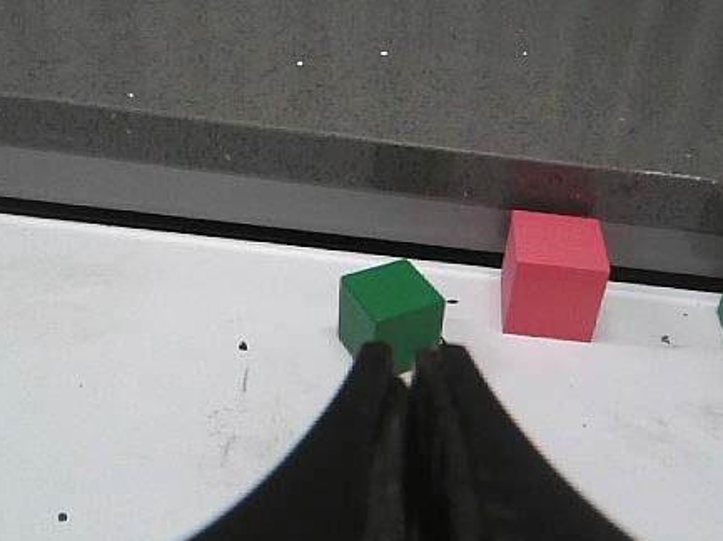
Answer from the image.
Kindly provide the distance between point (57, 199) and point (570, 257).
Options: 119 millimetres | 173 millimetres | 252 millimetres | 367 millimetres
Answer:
367 millimetres
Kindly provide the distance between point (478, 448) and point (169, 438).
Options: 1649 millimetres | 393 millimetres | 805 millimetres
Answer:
393 millimetres
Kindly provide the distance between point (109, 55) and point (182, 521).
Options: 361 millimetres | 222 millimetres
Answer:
361 millimetres
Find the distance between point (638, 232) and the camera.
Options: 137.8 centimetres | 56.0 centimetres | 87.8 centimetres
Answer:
56.0 centimetres
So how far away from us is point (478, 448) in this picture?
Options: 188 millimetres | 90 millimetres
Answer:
90 millimetres
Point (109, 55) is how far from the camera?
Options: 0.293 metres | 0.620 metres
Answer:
0.620 metres
